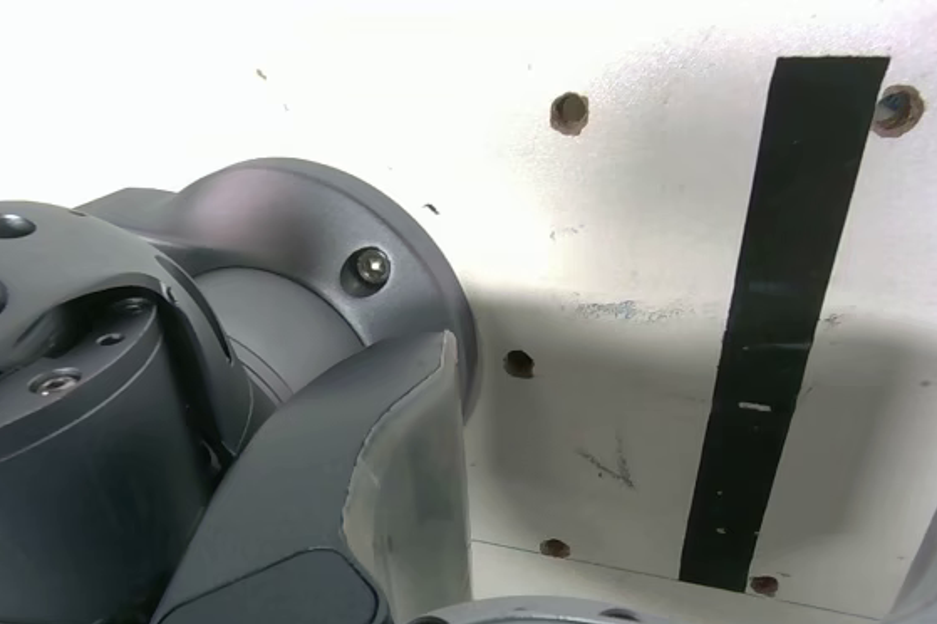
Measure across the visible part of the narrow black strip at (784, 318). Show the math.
True size: about 2.0 cm
Edge pixels: (730, 304), (815, 327)
Size in the image = sqrt((815 - 730)^2 + (327 - 304)^2) = 88 px
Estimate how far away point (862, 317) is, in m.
0.150
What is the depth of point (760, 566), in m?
0.197
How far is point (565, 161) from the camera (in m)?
0.151
